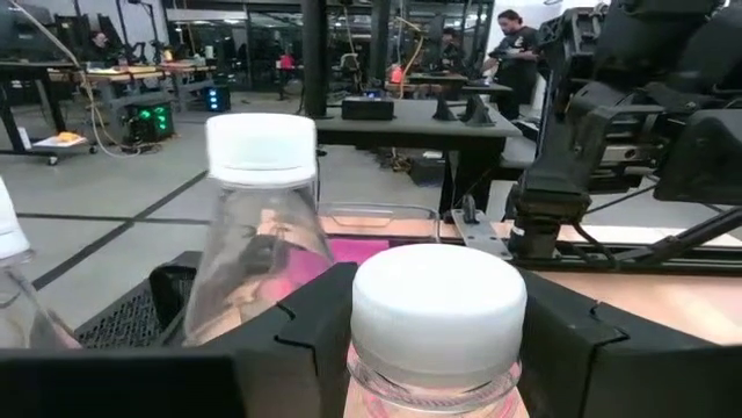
### Before I do anything, I need to know how wide the white cap at 438,294 is.
(A) 9 millimetres
(B) 4 millimetres
(C) 36 millimetres
(D) 18 millimetres
(C)

### the depth at the white cap at 438,294?
(A) 39 millimetres
(B) 81 millimetres
(B)

